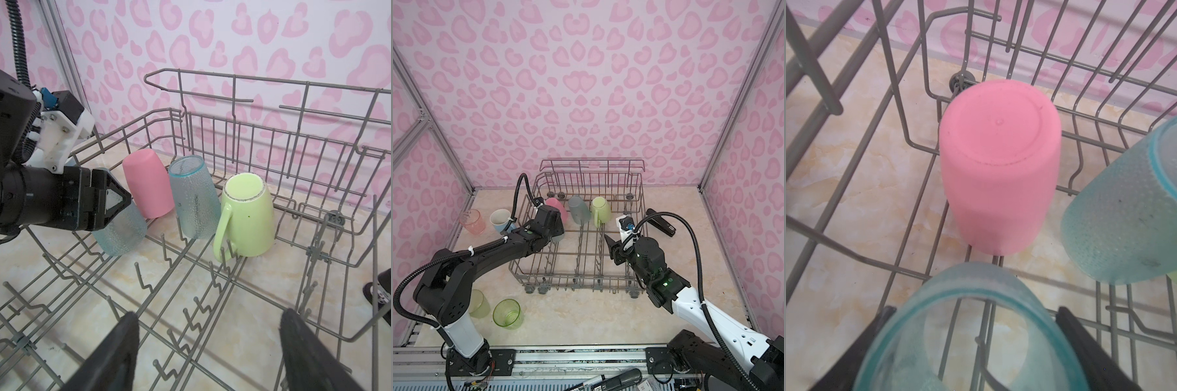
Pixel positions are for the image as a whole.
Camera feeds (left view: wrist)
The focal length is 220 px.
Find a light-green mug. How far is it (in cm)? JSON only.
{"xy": [248, 218], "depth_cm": 29.9}
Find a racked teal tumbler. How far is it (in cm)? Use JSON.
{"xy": [193, 197], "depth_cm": 34.7}
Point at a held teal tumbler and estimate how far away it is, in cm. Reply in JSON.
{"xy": [121, 231], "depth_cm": 34.5}
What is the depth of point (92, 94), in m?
0.725
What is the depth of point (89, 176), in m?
0.244
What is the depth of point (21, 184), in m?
0.203
